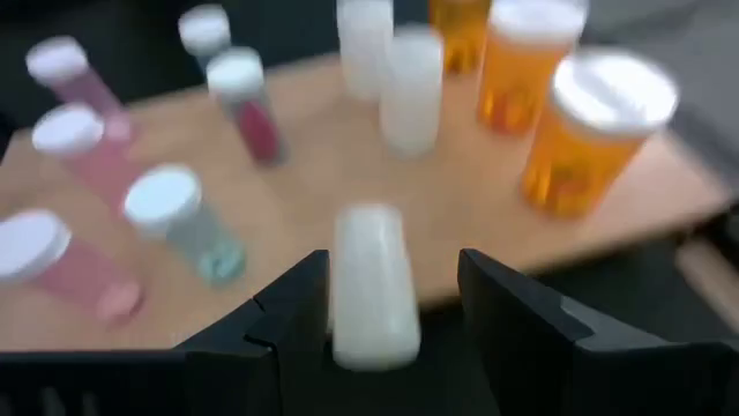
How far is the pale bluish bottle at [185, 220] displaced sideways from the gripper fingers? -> 7.8 cm left
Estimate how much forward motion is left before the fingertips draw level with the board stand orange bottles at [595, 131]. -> 4.5 cm
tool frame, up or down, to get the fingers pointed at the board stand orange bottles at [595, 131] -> up
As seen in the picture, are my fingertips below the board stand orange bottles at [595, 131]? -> yes
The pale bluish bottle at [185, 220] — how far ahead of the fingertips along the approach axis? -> 3.3 cm
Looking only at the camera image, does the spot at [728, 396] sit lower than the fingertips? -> yes
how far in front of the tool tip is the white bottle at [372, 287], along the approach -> 2.7 cm
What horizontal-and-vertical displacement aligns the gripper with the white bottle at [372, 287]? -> 0.8 cm left, then 2.3 cm down
